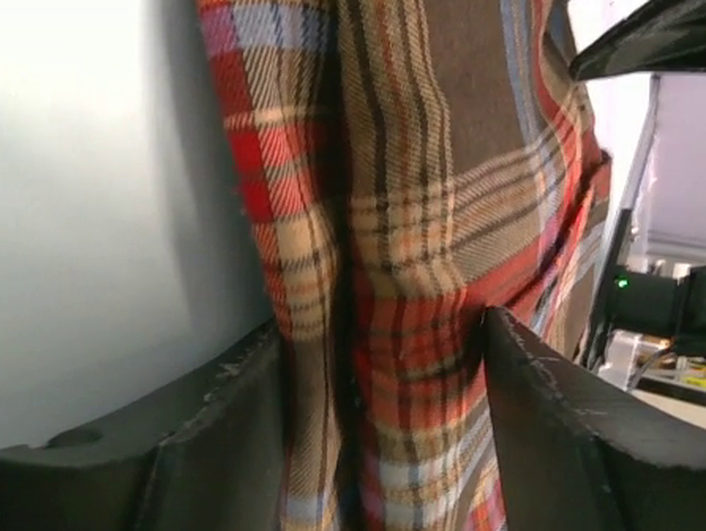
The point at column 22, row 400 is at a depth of 97 mm.
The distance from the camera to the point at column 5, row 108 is 87 mm.
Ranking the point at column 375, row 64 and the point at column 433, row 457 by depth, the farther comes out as the point at column 433, row 457.
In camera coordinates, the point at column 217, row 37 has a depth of 105 mm.
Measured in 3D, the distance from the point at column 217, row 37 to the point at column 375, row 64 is 29 mm.
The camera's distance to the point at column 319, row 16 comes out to 113 mm.
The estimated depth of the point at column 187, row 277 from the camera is 121 mm.
